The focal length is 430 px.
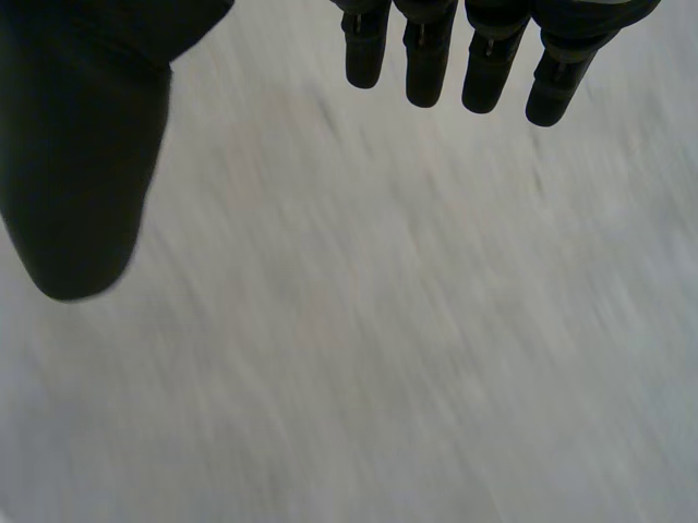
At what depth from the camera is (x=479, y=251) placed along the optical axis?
0.617m

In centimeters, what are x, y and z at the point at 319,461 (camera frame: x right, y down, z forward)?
(-3.5, 26.8, 56.2)

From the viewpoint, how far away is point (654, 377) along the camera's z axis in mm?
675

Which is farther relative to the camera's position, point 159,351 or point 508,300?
point 508,300

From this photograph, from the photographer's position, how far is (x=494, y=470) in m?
0.614

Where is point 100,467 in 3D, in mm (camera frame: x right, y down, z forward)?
(-291, 251, 507)

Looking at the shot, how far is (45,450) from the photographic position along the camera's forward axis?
0.495 meters

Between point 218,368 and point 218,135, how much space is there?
295mm

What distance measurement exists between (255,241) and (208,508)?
0.339 m

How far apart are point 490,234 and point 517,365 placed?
0.196m

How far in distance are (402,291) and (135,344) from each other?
346 mm

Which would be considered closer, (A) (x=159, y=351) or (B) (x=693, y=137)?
(A) (x=159, y=351)

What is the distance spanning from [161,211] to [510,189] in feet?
1.583

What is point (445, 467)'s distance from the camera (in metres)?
0.599

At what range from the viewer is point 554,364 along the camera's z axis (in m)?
0.639

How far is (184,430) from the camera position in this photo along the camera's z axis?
528 mm

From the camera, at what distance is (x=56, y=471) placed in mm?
497

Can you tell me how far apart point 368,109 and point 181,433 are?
1.587ft

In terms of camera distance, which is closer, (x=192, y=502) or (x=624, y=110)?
(x=192, y=502)

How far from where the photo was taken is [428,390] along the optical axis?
59.6 cm

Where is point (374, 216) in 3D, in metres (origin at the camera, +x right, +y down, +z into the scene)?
(0.040, -0.057, 0.585)
